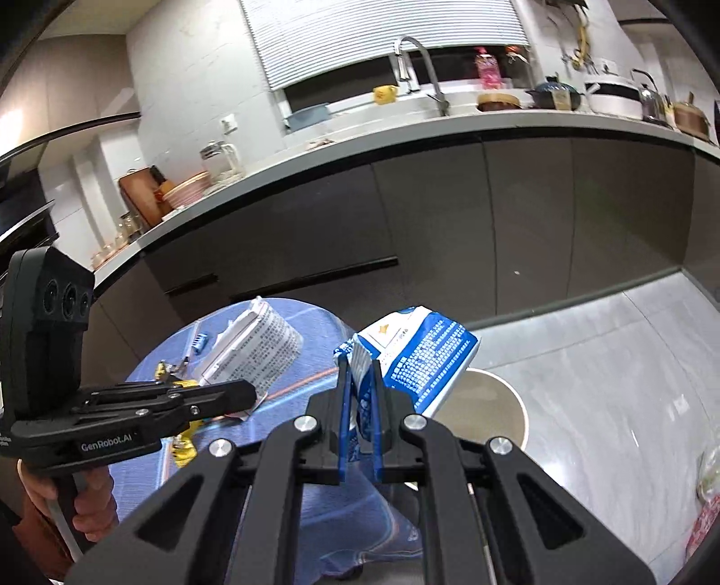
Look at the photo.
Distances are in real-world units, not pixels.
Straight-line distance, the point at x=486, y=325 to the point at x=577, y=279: 448 millimetres.
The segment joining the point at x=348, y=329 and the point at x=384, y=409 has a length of 345 millimetres.
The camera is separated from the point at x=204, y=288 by 1011 millimetres.
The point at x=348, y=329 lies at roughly 435 millimetres from the camera.
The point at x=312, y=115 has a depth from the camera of 1123 millimetres.
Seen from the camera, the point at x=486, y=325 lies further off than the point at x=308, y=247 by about 145 millimetres.
